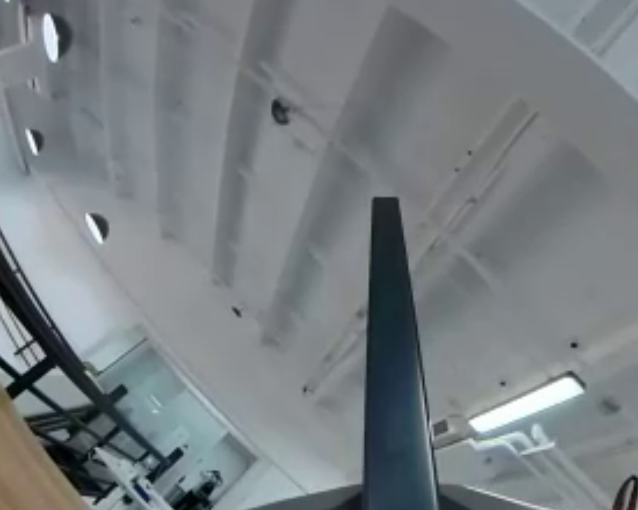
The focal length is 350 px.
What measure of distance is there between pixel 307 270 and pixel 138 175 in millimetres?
4111

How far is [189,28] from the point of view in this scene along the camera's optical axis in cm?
399.3

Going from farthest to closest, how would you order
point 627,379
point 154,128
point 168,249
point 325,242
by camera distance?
point 168,249 → point 154,128 → point 325,242 → point 627,379

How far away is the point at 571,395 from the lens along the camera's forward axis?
1.906m

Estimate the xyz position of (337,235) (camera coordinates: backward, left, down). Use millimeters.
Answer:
(-3930, -199, -220)

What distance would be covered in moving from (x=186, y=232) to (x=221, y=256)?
114.0 cm

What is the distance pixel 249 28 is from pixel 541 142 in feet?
9.792

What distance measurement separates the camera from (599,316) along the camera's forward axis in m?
2.092

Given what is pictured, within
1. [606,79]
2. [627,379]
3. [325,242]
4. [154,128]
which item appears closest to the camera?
[606,79]

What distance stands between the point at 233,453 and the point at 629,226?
6.745 metres

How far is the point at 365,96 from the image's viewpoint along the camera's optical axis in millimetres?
2967

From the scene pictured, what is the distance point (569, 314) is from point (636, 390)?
2.752ft

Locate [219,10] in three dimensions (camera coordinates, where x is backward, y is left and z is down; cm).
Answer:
(-369.8, 119.0, -272.6)

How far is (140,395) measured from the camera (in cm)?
604.6

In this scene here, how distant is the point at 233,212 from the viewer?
534.9 cm

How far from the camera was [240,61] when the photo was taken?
11.922 feet

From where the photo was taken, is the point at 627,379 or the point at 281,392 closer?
the point at 627,379

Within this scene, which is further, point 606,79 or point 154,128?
point 154,128

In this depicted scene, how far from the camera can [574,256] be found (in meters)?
2.112

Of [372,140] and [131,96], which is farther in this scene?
[131,96]

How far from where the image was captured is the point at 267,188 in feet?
14.872

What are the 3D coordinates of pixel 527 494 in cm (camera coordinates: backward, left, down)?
(-303.8, -236.9, 281.0)

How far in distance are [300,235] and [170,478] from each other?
5.005 metres
